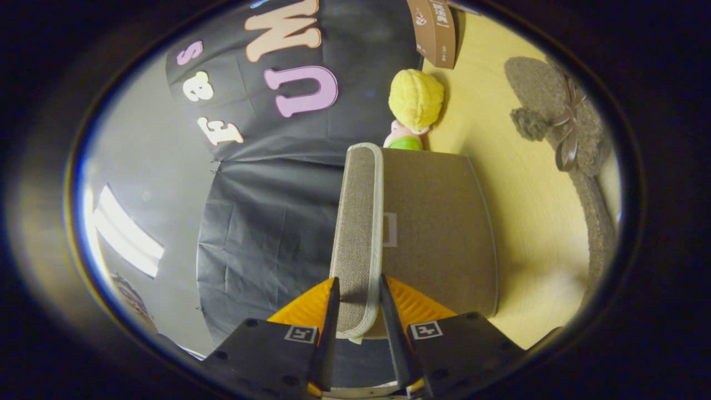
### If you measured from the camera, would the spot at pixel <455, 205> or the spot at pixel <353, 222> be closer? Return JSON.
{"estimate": "spot at pixel <353, 222>"}

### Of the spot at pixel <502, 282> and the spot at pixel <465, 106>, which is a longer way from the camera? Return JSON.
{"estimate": "spot at pixel <465, 106>"}

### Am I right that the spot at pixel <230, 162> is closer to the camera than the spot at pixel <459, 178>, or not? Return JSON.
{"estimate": false}

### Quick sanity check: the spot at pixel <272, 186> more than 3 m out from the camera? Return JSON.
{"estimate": false}

